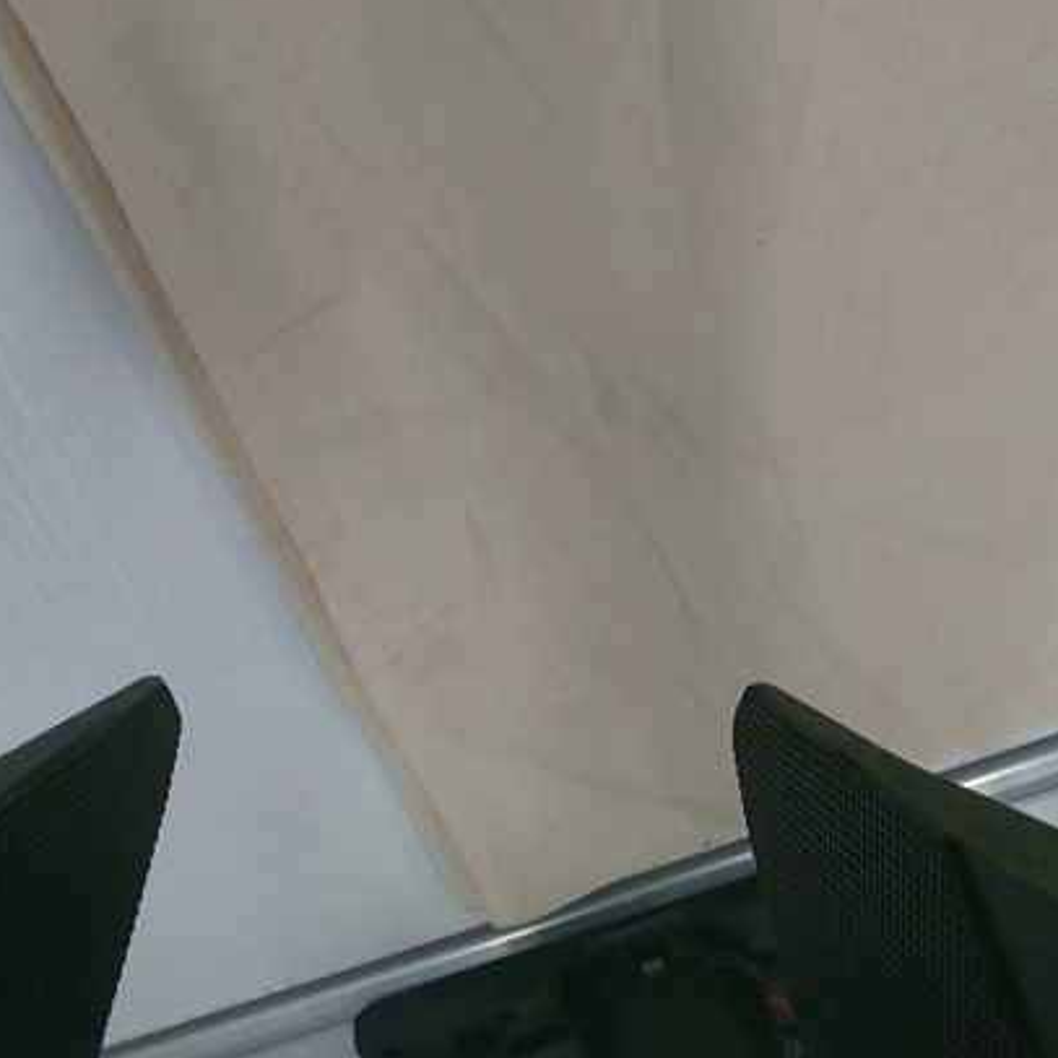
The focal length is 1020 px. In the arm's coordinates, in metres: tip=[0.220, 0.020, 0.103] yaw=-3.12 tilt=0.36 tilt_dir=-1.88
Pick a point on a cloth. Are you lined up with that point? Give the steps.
Cloth: at (671, 321)
Where the gripper would land: (407, 452)
Offset right in the picture ≈ 0.060 m
Offset up in the picture ≈ 0.029 m
Picture right, in the arm's axes = (cos(yaw), sin(yaw)) = (cos(-3.12), sin(-3.12)) = (-1.000, -0.022)
Picture up, in the arm's axes = (-sin(yaw), cos(yaw)) = (0.022, -1.000)
Move = offset right × picture right + offset up × picture up = 0.060 × (-1.000, -0.022) + 0.029 × (0.022, -1.000) = (-0.059, -0.030) m
Goal = tip + move = (0.220, 0.020) + (-0.059, -0.030) = (0.161, -0.010) m
Distance to move = √((-0.059)² + (-0.030)²) = 0.066 m
Lined up (within 0.02 m)? 0.066 ≥ 0.02, so no
